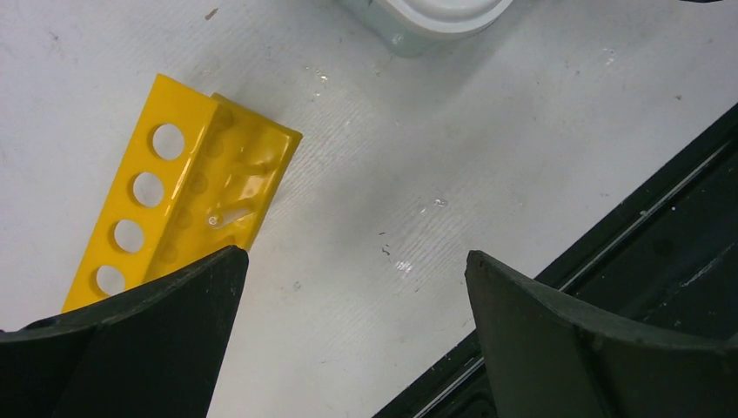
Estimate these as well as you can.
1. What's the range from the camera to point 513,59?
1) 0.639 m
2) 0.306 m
2)
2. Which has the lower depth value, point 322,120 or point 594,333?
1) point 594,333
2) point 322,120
1)
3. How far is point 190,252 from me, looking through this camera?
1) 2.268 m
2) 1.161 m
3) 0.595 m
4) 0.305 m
4)
